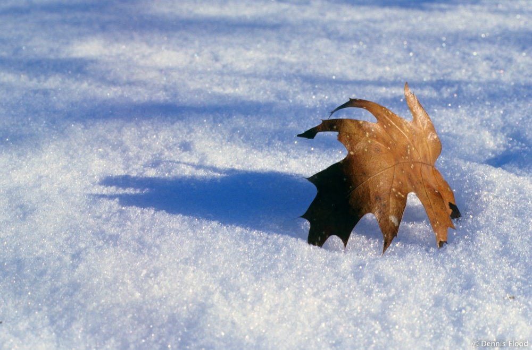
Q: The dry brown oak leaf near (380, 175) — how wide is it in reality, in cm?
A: 11 centimeters
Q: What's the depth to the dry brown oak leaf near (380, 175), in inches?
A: 18 inches
